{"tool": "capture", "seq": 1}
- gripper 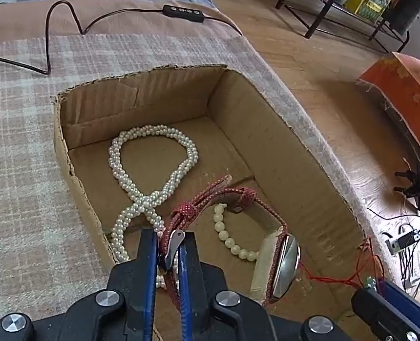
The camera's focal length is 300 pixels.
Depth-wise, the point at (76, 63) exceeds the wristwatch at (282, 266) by 161 millimetres.
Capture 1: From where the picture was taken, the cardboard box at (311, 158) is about 239 millimetres away.
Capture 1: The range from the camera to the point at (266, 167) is 270 millimetres.
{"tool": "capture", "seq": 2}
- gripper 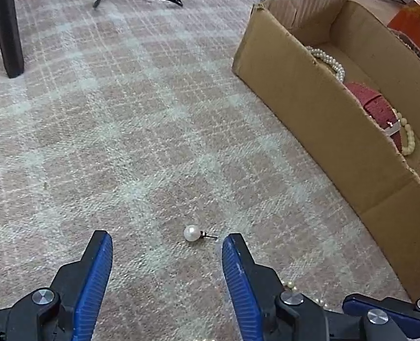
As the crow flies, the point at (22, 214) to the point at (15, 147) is 43 millimetres.
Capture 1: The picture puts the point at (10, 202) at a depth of 180 millimetres.
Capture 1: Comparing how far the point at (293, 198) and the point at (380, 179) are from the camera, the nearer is the point at (293, 198).
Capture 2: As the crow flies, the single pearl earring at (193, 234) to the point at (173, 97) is 95 millimetres.
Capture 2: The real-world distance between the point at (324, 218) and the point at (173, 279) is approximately 103 millimetres.
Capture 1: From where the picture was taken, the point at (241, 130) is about 279 millimetres away.
